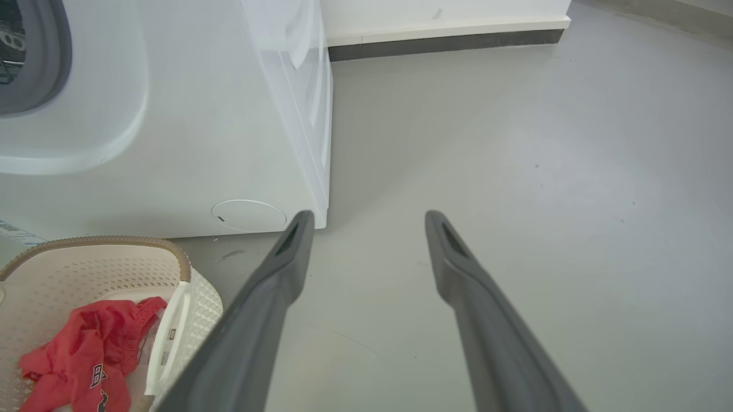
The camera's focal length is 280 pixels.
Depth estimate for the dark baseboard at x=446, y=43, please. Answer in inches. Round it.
~32 inches

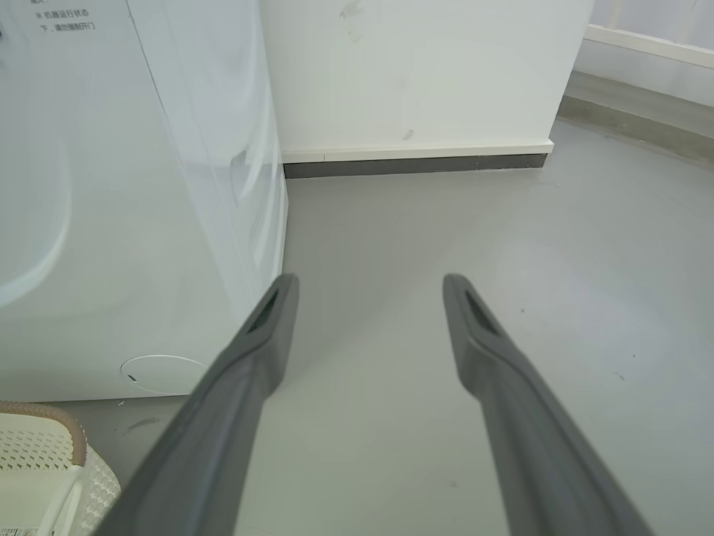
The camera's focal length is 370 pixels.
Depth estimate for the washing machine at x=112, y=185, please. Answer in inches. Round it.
~11 inches

